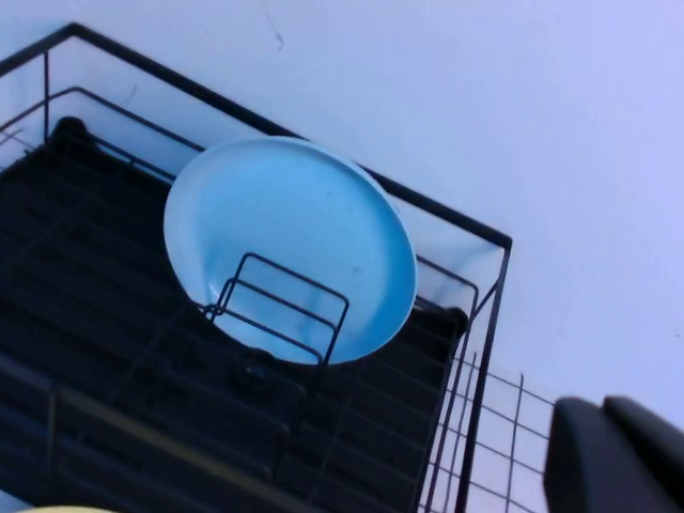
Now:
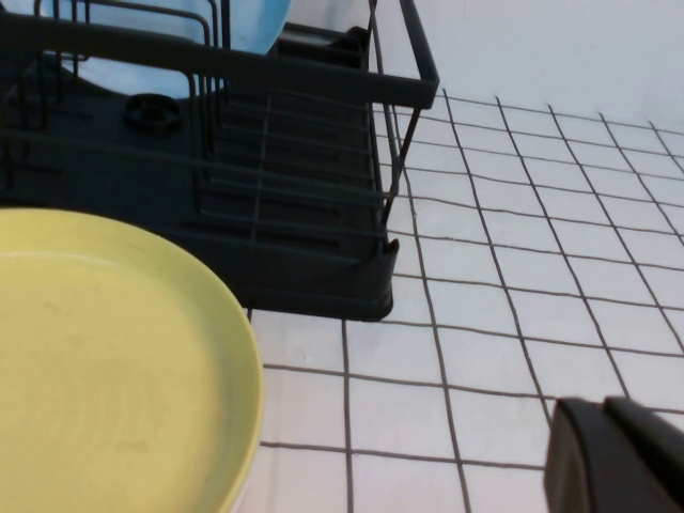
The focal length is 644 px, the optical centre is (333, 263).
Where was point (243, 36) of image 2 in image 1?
[350, 332]
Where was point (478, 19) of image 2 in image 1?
[570, 337]
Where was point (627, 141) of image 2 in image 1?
hidden
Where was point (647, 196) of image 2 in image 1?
out of view
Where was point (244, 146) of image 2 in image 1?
[322, 422]
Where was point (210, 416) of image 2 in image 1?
out of view
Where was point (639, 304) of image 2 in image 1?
out of view
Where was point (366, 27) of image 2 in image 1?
[466, 313]
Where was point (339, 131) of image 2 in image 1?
[409, 420]
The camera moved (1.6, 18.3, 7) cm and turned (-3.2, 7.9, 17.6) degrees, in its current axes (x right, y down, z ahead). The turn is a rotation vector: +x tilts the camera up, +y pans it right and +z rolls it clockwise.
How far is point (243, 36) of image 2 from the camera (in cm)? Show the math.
Same point in image 1: (350, 332)
Lens distortion: small
Without the rotation = (350, 332) rotated by (3.2, -7.9, -17.6) degrees = (277, 302)
Disparity in y = 302 - 36 = 266 px
Pixels from centre = 302 - 263 = 39 px
Depth = (focal length × move down - pixels from centre × move ahead) / disparity = (644 × 18.3 - 39 × 7) / 266 = (11785.2 - 273) / 266 = 11512.2 / 266 = 43.3 cm
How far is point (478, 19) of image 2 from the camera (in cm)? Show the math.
Same point in image 1: (570, 337)
Lens distortion: small
Without the rotation = (570, 337) rotated by (3.2, -7.9, -17.6) degrees = (480, 240)
Disparity in y = 240 - 19 = 221 px
Pixels from centre = 240 - 263 = -23 px
Depth = (focal length × move down - pixels from centre × move ahead) / disparity = (644 × 18.3 - (-23) × 7) / 221 = (11785.2 - (-161)) / 221 = 11946.2 / 221 = 54.1 cm
